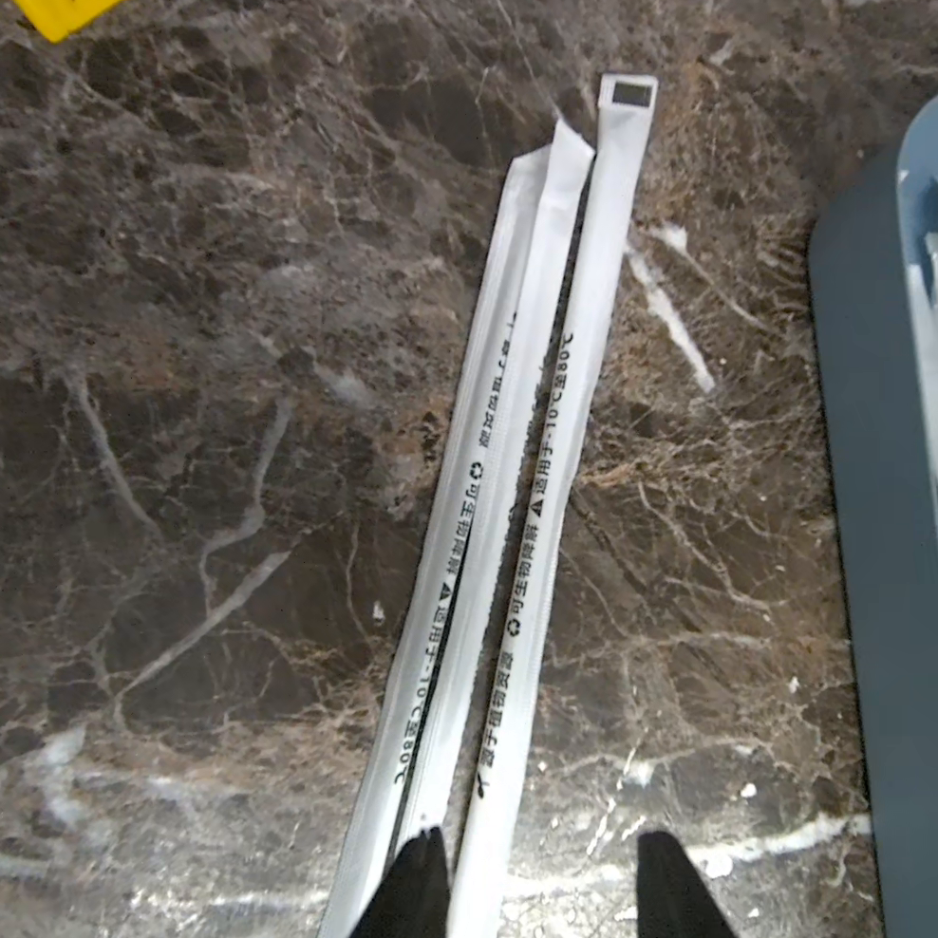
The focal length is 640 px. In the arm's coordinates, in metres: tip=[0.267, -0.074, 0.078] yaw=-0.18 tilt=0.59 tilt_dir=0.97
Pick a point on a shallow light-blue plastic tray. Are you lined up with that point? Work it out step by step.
Shallow light-blue plastic tray: at (866, 537)
Spot straight below the gripper: (462, 741)
Offset right in the image ~ 0.111 m
Offset up in the image ~ 0.046 m
Image right, in the arm's axes = (cos(yaw), sin(yaw)) = (cos(-0.18), sin(-0.18)) = (0.984, -0.179)
Image up, in the arm's axes = (-sin(yaw), cos(yaw)) = (0.179, 0.984)
Move = offset right * image right + offset up * image up = 0.111 * (0.984, -0.179) + 0.046 * (0.179, 0.984) = (0.117, 0.025) m
New position = tip + move = (0.267, -0.074) + (0.117, 0.025) = (0.384, -0.049) m
Length of the move = sqrt(0.117**2 + 0.025**2) = 0.120 m
Lined up (within 0.02 m)? 0.120 >= 0.02, so no
